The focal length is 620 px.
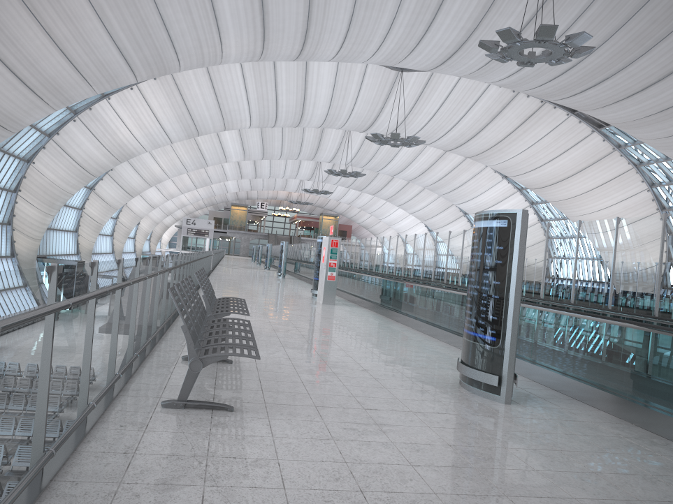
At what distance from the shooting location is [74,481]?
310 centimetres

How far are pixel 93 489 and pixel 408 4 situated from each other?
26776 mm

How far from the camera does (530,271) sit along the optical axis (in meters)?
11.2

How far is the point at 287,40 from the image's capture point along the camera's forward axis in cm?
2893

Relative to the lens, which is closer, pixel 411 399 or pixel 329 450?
pixel 329 450

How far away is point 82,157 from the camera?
141 feet

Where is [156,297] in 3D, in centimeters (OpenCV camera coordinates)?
(-228, 58, 787)

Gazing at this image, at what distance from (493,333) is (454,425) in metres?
1.44

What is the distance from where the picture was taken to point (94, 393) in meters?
4.56

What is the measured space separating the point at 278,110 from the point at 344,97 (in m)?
5.00

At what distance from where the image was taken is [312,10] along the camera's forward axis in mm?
26629

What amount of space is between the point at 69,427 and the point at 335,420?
1972mm

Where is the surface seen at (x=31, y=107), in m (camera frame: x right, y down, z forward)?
(-13.52, -6.43, 27.39)

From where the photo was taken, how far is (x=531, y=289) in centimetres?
1109

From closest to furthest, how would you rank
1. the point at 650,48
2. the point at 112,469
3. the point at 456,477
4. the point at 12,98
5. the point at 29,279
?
the point at 29,279
the point at 112,469
the point at 456,477
the point at 12,98
the point at 650,48

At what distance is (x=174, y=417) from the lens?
174 inches

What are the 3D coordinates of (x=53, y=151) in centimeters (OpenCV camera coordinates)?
(-1886, -673, 4117)

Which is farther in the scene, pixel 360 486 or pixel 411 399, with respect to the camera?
pixel 411 399

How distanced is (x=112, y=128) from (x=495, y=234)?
4036 cm

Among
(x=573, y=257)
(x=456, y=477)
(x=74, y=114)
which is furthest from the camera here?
(x=74, y=114)

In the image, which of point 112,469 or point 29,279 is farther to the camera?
point 112,469

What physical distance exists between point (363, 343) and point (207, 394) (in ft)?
14.7

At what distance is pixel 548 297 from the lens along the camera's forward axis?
1049 cm
